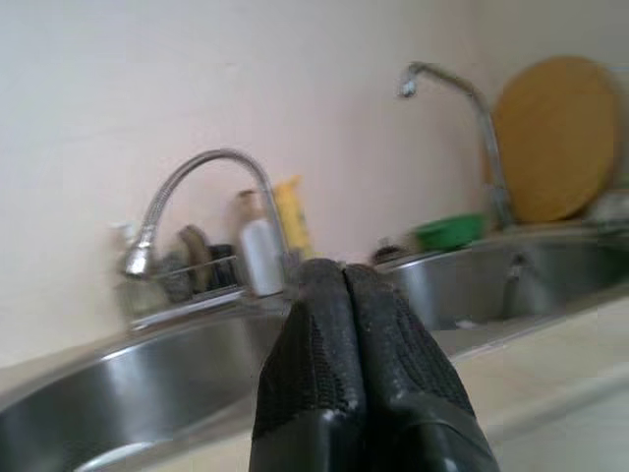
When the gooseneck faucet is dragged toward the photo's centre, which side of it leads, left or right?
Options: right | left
left
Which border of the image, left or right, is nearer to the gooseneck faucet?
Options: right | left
right
